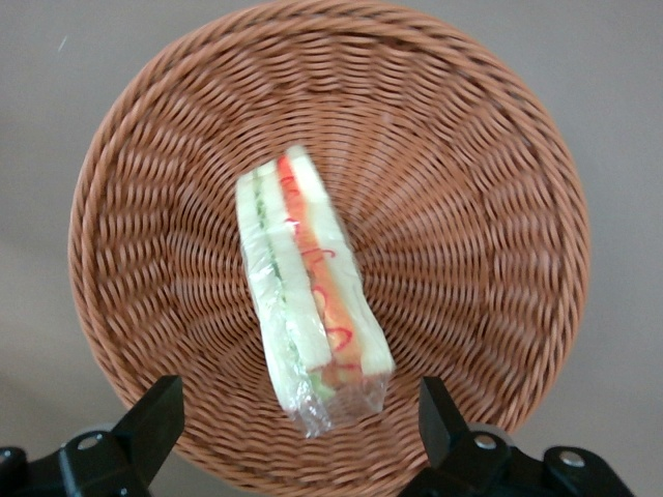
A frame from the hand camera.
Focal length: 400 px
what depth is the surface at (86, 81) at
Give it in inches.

Approximately 11 in

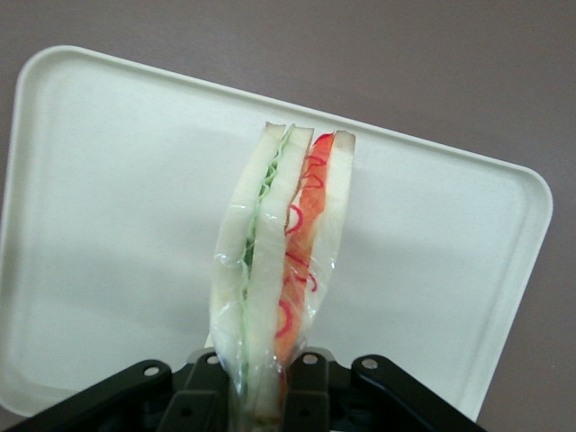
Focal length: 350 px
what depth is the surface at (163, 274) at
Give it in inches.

Approximately 10 in

